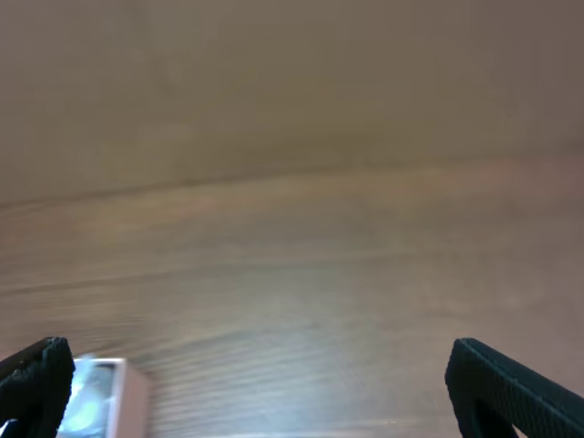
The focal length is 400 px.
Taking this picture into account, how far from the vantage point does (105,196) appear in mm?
631

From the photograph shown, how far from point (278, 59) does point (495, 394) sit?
1.511 ft

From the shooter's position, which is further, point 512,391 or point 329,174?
point 329,174

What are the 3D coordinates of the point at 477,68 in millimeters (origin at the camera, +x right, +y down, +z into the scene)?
(239, -195, 534)

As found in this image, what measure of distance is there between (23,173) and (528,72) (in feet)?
2.410

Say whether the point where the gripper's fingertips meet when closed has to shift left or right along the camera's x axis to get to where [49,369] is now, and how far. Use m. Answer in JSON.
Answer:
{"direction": "left", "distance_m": 0.044}

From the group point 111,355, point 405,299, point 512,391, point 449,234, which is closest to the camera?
point 512,391

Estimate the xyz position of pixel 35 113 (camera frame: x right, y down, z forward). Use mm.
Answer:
(-335, -138, 483)

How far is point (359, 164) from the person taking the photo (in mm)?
663

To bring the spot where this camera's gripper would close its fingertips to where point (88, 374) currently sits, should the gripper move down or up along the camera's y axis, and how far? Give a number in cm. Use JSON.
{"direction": "down", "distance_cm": 12.2}

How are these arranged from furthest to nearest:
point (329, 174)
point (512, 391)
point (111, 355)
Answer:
point (329, 174) > point (111, 355) > point (512, 391)

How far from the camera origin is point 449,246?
1.927 feet

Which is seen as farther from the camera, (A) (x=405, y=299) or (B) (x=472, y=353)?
(A) (x=405, y=299)

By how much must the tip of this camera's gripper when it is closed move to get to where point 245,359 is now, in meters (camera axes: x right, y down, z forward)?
(-0.050, 0.141, 0.396)

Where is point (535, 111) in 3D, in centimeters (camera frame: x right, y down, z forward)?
(35.9, -16.0, 61.7)

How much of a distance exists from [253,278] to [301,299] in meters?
0.073

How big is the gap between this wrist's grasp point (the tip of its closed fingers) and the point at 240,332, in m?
0.434

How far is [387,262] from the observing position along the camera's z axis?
0.571m

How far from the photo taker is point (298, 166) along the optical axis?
0.645 meters

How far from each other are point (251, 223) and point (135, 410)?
29.7 cm

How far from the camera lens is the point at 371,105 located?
56.1 centimetres

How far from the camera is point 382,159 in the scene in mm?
662

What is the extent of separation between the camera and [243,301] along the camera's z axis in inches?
21.00

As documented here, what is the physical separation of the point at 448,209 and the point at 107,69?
515mm

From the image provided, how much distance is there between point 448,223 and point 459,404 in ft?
1.808

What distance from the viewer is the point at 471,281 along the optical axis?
557 mm
